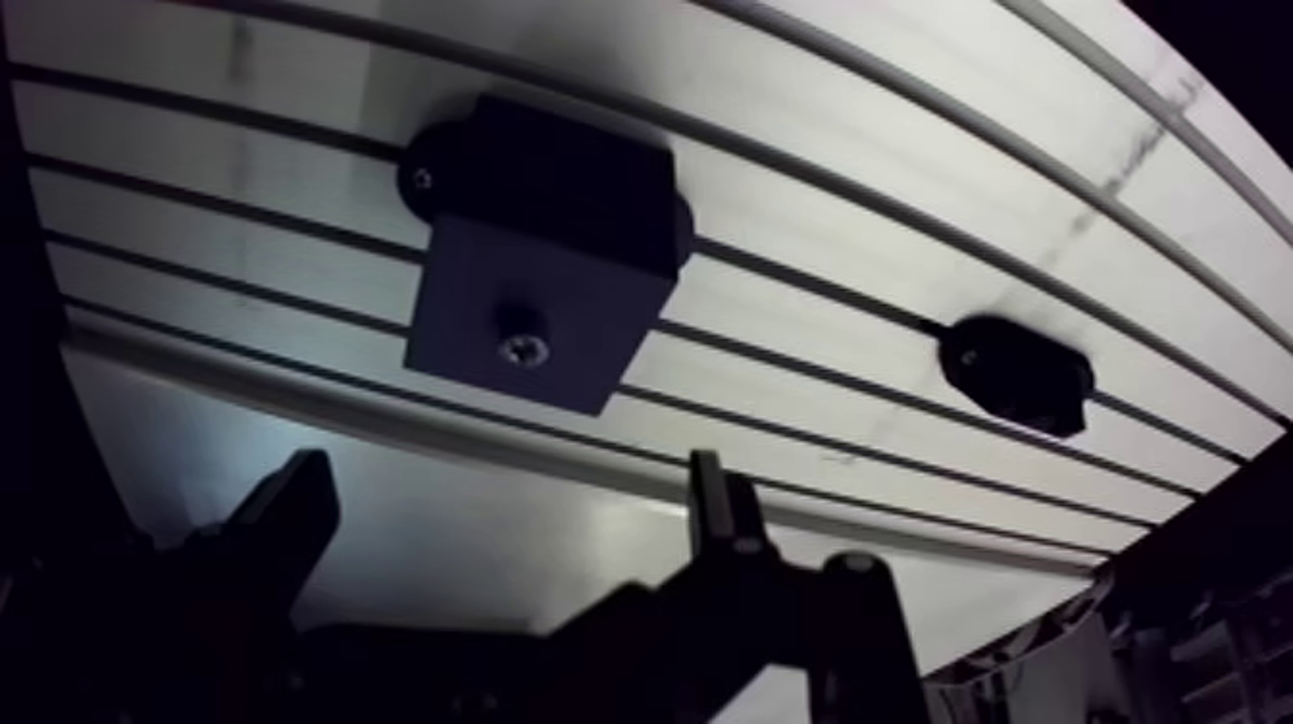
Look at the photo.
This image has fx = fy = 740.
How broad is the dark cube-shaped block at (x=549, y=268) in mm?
73
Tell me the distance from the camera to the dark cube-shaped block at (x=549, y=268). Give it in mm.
217
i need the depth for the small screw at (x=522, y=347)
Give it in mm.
236
